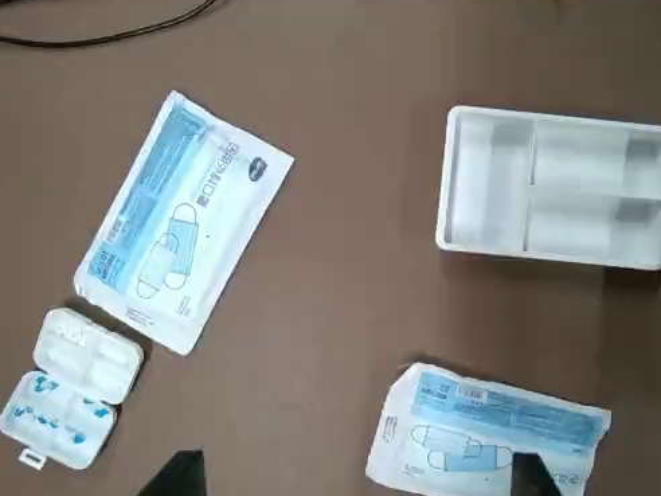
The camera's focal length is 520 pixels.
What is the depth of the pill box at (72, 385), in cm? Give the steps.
Actual size ≈ 17.4 cm
Opposite edges: (35, 466), (100, 327)
Apparent size = √((100 − 35)² + (466 − 327)²) = 153 px
Depth = focal length × actual size / apparent size = 520 × 17.4 / 153 = 59.1 cm
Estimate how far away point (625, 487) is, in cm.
58.1
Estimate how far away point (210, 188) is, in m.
0.551
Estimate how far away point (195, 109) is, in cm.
54.9
